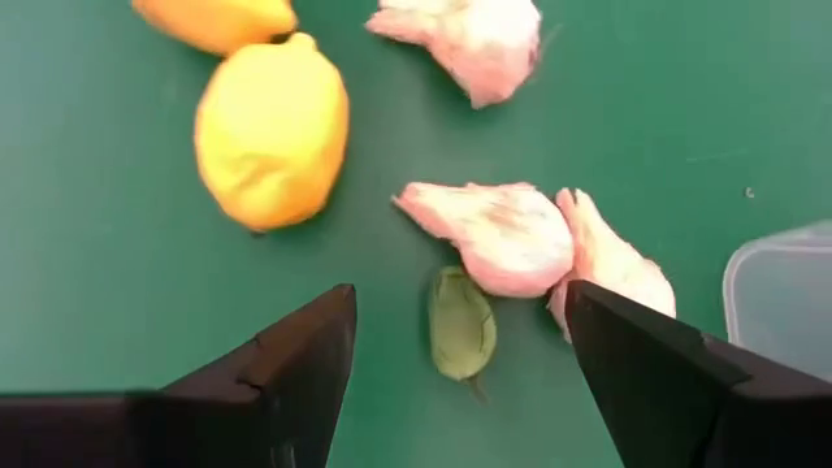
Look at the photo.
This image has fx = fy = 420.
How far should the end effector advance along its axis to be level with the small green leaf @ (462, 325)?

about 0.051 meters

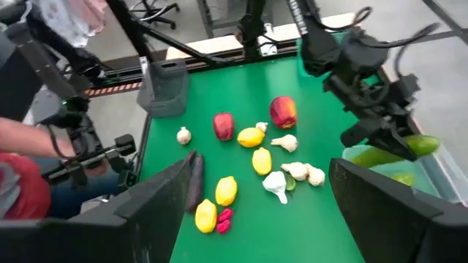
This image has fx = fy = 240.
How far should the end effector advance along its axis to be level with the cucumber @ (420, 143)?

about 0.277 meters

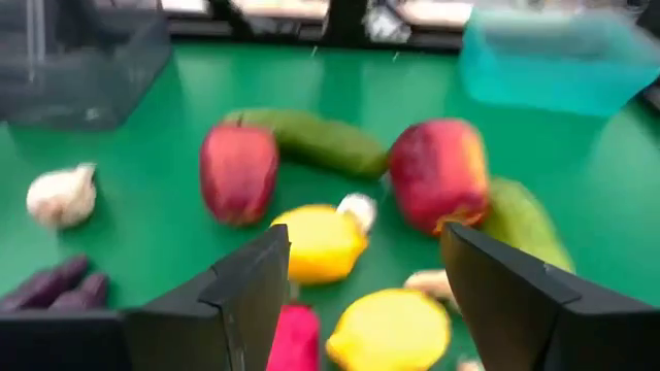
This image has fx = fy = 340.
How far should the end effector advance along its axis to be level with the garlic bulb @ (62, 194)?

about 0.129 meters

